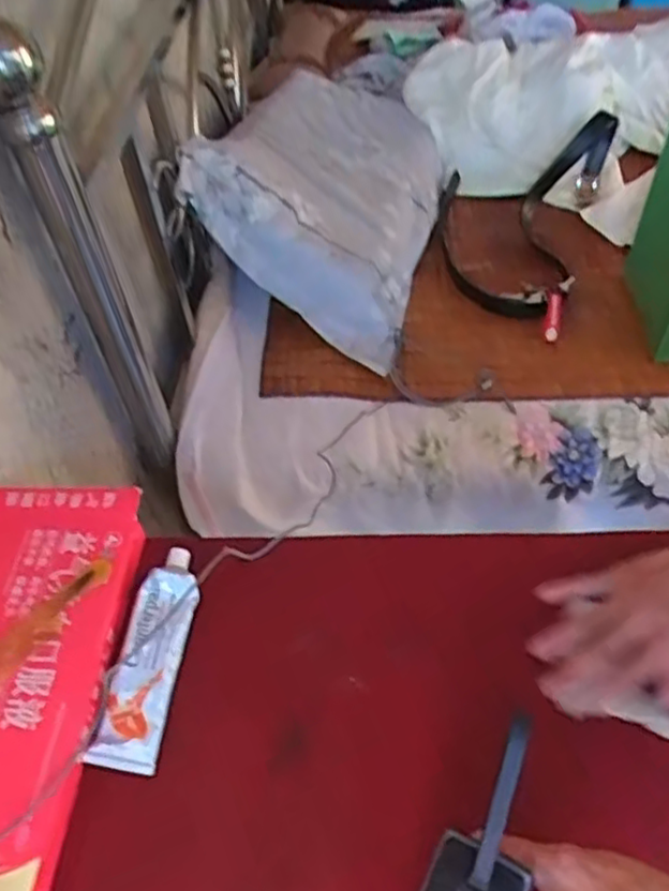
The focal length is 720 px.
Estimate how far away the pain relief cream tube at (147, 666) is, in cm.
58.9
